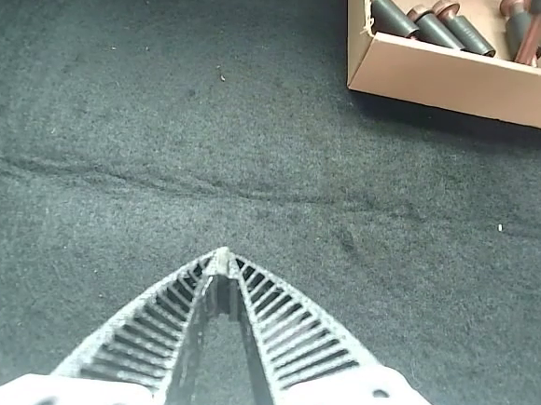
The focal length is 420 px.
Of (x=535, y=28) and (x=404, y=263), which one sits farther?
(x=535, y=28)

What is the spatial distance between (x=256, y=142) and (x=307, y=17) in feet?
0.349

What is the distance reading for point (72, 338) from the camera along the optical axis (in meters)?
0.157

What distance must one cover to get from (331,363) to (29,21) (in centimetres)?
23.2

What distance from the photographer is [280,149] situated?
218 millimetres

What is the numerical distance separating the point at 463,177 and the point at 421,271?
0.066m

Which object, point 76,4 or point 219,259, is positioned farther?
point 76,4

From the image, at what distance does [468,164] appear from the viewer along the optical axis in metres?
0.241

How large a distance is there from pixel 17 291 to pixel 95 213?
4.2 centimetres

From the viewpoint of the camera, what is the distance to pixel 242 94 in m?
0.229

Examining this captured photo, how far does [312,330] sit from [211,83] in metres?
0.168

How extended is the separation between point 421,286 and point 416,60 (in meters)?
0.112

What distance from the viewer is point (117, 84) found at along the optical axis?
8.44 inches

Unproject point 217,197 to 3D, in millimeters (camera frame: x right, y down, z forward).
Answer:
(-25, -2, 198)

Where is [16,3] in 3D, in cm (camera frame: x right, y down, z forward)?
(-13.7, -10.7, 22.4)

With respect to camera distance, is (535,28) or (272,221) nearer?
(272,221)

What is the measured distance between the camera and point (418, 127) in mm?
246

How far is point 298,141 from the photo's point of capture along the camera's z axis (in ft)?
0.732

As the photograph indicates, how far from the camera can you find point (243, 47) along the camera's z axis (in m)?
0.245

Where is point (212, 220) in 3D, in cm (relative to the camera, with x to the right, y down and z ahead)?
(-2.6, 0.8, 19.2)

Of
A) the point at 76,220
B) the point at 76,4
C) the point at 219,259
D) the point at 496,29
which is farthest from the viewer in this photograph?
the point at 496,29

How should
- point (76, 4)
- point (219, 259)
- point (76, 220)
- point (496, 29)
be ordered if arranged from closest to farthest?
point (219, 259)
point (76, 220)
point (76, 4)
point (496, 29)

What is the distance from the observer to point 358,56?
0.231 metres
